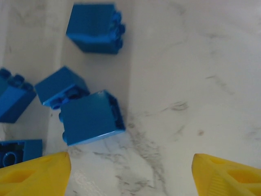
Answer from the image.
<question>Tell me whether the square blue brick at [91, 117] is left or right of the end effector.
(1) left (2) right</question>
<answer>(1)</answer>
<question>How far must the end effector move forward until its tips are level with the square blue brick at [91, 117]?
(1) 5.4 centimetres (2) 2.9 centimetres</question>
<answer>(2)</answer>
